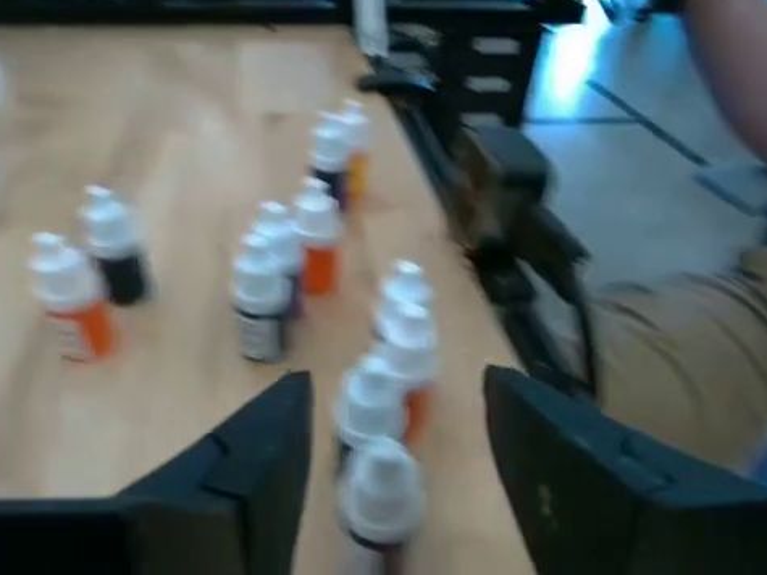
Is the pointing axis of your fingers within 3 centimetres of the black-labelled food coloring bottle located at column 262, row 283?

no

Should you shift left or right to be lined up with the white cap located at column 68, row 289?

left

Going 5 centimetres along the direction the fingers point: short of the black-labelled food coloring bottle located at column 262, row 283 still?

yes

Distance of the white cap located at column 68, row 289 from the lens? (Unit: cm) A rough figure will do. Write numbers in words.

nineteen centimetres

